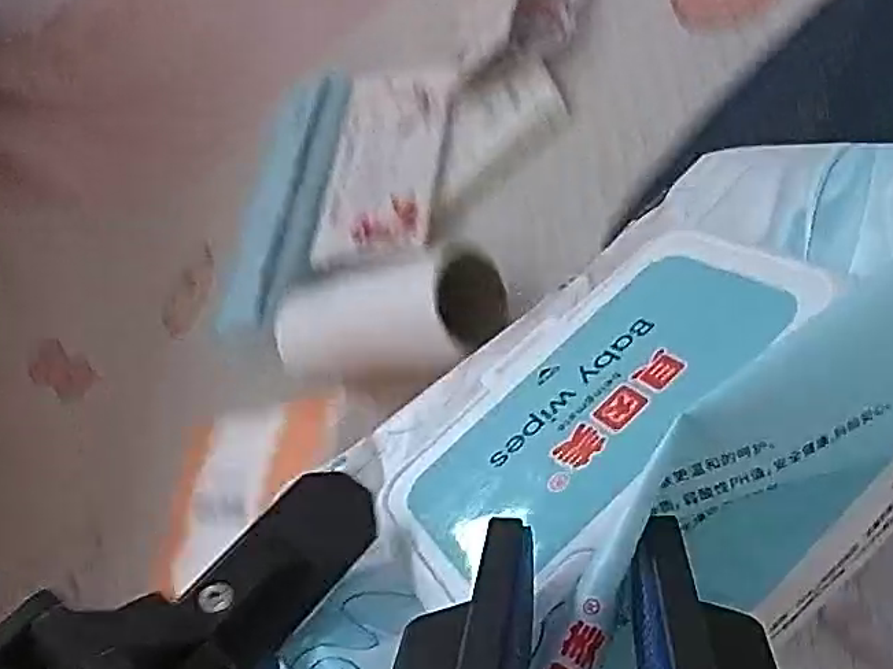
Looking from the camera, where would a wedge on the baby wipes pack located at (782, 351) stop it from drifting sideways into the cardboard tube located at (416, 314), left or right?

left

Starting at the camera, which would the arm touch after the shorter straight move, the baby wipes pack located at (782, 351) or the cardboard tube located at (416, 314)?

the baby wipes pack

Dragging a cursor across the photo from the right edge to the left edge, which would it pass first, the cardboard tube located at (416, 314) or the baby wipes pack located at (782, 351)?

the baby wipes pack

